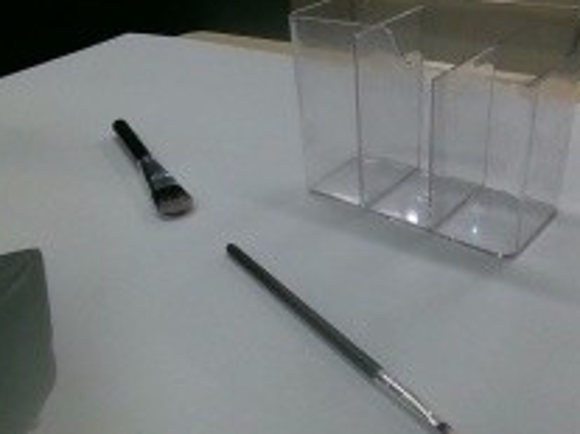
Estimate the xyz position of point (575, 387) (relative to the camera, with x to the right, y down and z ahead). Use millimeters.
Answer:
(100, 60, 212)

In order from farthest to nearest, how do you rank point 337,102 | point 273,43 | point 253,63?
1. point 273,43
2. point 253,63
3. point 337,102

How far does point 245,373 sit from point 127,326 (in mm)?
63

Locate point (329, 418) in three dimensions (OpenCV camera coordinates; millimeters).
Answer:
(14, 71, 212)

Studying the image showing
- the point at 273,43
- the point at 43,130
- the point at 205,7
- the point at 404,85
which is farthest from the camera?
the point at 205,7

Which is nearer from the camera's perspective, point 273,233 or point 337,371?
point 337,371

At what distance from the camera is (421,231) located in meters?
0.306

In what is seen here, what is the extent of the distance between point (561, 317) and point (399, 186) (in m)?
0.097

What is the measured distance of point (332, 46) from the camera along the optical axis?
29.0 cm

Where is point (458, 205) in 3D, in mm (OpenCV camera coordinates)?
(78, -5, 282)

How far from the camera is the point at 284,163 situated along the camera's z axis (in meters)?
0.388

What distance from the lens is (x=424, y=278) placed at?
274 mm

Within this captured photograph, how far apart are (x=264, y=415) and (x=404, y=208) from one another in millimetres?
135

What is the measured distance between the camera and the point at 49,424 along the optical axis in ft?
0.728

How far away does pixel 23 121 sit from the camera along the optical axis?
49.6 centimetres

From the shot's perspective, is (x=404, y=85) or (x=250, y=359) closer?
(x=250, y=359)

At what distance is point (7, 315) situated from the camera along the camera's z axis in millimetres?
72

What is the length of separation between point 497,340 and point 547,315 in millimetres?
26

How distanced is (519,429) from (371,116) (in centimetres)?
15.6

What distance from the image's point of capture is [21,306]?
7.5 centimetres

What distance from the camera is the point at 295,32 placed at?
0.994 ft

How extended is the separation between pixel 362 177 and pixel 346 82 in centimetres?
5.0
